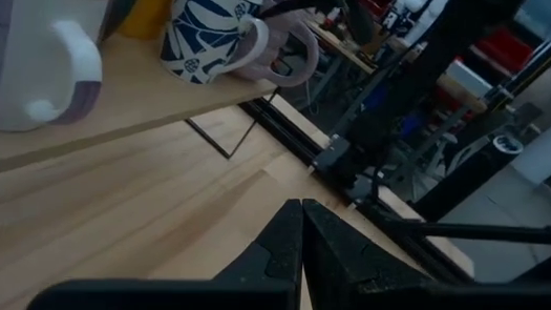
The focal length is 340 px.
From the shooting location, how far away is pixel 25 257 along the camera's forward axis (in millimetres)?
298

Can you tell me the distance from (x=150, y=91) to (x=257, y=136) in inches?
14.48

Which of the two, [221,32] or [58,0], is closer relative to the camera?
[58,0]

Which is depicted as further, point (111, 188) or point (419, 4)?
point (419, 4)

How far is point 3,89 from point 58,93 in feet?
0.082

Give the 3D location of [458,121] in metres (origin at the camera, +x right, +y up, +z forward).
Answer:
(1.414, 0.260, 2.619)

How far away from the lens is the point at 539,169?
4.511m

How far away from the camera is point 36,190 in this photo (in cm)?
34.9

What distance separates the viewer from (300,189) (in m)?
0.623

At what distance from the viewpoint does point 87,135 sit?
242 mm

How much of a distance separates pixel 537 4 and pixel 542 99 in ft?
3.818

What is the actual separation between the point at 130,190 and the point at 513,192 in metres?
5.418

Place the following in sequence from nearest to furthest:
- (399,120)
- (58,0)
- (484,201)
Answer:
(58,0) → (399,120) → (484,201)

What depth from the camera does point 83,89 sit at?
16.8 centimetres

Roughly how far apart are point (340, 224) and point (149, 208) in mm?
369

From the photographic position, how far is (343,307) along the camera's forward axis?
65 millimetres

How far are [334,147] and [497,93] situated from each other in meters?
3.480

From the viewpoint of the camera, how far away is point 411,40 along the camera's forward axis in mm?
2423

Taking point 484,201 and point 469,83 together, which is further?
point 484,201

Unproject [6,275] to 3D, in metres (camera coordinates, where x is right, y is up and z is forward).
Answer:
(-0.226, -0.101, 0.281)

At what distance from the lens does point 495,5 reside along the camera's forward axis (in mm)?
471

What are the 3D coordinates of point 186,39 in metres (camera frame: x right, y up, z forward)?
(-0.089, 0.116, 0.341)

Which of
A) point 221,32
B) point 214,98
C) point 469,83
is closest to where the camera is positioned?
point 221,32
